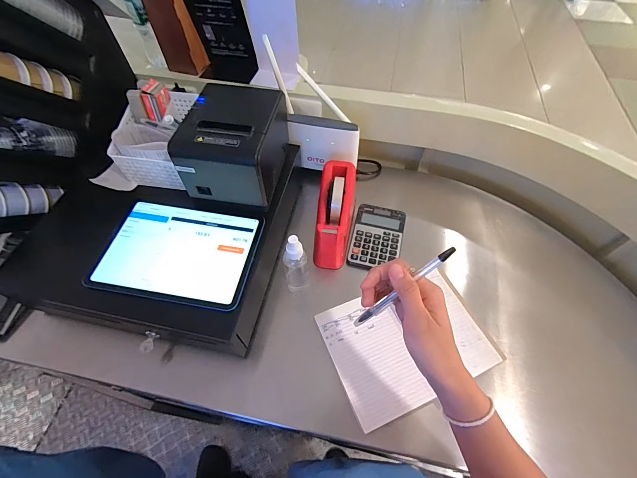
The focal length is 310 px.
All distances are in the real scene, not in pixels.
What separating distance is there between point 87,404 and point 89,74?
1224 millimetres

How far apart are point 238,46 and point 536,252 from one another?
773mm

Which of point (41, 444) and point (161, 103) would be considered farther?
point (41, 444)

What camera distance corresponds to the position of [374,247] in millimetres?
635

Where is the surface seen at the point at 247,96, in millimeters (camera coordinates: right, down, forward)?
(-136, -272, 592)

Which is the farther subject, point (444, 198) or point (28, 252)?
point (444, 198)

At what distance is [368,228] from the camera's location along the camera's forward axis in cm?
65.6

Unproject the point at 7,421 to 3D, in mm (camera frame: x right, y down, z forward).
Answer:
(-1146, 672, 1142)

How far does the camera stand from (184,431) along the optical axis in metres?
1.169

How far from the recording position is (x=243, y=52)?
0.686 metres

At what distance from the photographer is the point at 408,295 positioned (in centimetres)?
29.3

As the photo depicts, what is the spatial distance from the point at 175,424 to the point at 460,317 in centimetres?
116.6

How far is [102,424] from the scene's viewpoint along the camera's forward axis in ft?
3.866

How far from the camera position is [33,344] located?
1.891ft

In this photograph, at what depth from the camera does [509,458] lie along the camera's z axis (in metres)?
0.294

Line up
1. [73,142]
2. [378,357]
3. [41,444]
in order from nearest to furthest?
[378,357], [73,142], [41,444]

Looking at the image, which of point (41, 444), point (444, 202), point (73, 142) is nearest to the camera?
point (73, 142)

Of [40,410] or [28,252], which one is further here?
[40,410]

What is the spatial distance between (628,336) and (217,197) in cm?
77.0

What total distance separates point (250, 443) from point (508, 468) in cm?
109.8

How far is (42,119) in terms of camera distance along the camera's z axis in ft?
1.770

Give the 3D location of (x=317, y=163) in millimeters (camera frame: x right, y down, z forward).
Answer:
(-1, -173, 710)

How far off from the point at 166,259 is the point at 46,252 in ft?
1.043
